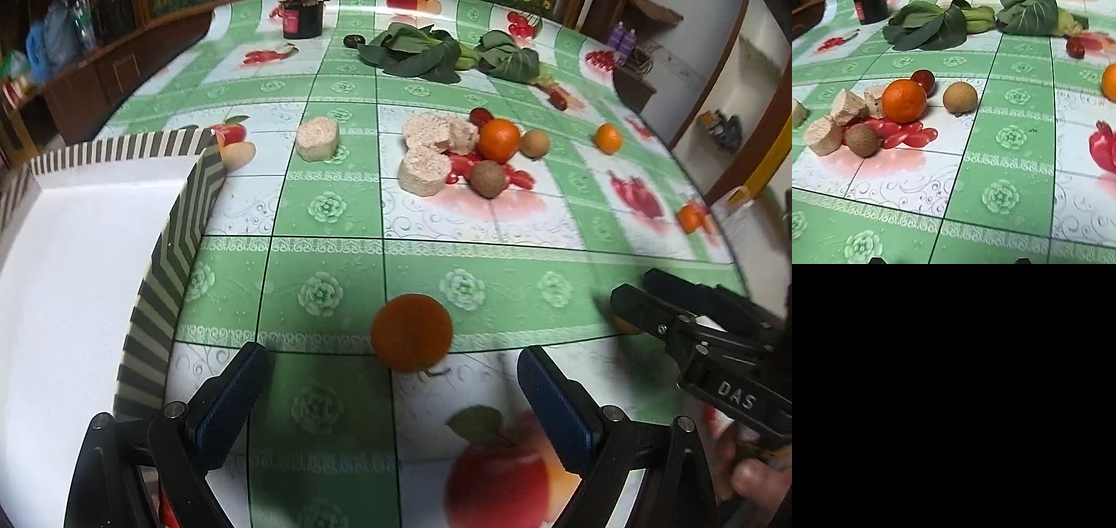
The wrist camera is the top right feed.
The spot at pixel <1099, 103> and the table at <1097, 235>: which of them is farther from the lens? The spot at pixel <1099, 103>.
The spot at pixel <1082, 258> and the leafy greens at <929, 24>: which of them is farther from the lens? The leafy greens at <929, 24>.
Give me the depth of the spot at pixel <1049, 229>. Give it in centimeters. 13.1 cm.
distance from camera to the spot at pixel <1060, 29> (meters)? 0.301 m.
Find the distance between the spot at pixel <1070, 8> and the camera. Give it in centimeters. 40.7 cm.
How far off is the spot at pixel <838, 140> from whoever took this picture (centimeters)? 19.7 cm.
